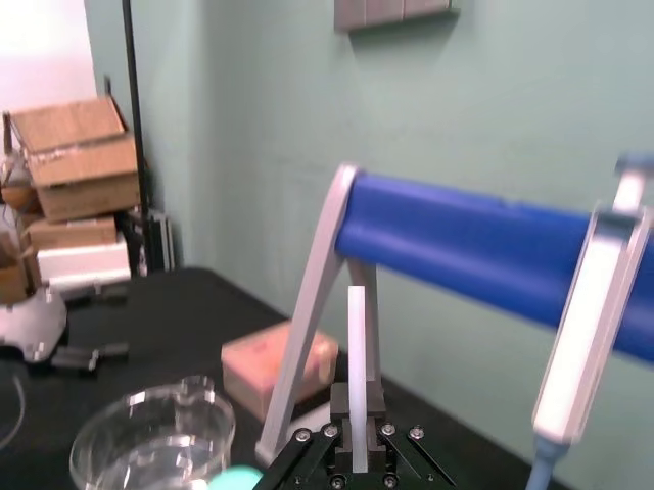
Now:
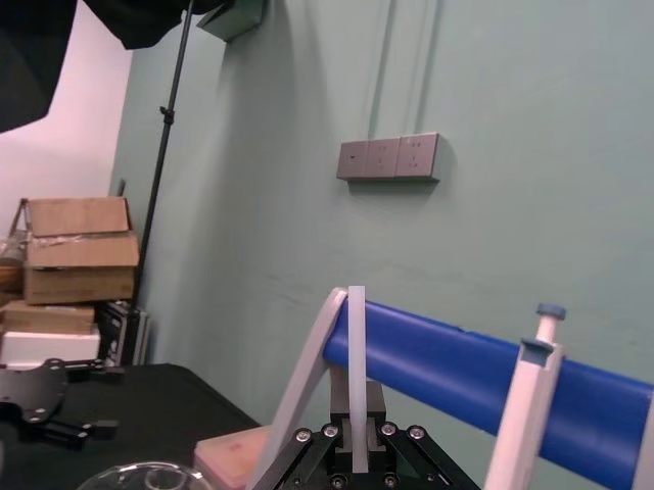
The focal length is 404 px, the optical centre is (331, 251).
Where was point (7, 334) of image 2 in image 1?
[38, 254]
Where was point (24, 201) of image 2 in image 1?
[7, 116]
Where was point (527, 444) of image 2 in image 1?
[599, 346]
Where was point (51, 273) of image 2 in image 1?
[61, 189]
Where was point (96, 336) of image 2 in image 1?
[123, 245]
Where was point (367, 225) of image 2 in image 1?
[376, 85]
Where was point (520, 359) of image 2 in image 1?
[591, 240]
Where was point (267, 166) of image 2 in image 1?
[253, 32]
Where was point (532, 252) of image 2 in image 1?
[582, 90]
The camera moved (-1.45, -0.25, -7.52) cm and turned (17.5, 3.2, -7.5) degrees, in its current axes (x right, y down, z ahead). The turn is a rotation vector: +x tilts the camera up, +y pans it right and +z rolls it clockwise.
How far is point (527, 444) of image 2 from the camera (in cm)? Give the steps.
In image 1: (599, 346)
Lens distortion: small
Without the rotation = (599, 346) rotated by (-17.5, -3.2, 7.5) degrees = (578, 523)
Parallax in y = 523 - 444 = 79 px
Pixels from centre = 523 - 251 = 272 px
Depth = (focal length · move down - pixels from centre · move ahead) / parallax = (404 · (-0.25) - 272 · (-7.52)) / 79 = (-101 - (-2045.44)) / 79 = 1944.44 / 79 = 24.6 cm
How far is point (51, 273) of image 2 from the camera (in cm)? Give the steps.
In image 1: (61, 189)
Lens distortion: small
Without the rotation = (61, 189) rotated by (-17.5, -3.2, 7.5) degrees = (34, 276)
Parallax in x = 34 - 51 = -17 px
Pixels from centre = 34 - 331 = -297 px
Depth = (focal length · move right - pixels from centre · move ahead) / parallax = (404 · (-1.45) - (-297) · (-7.52)) / (-17) = (-585.8 - 2233.44) / (-17) = -2819.24 / (-17) = 165.8 cm
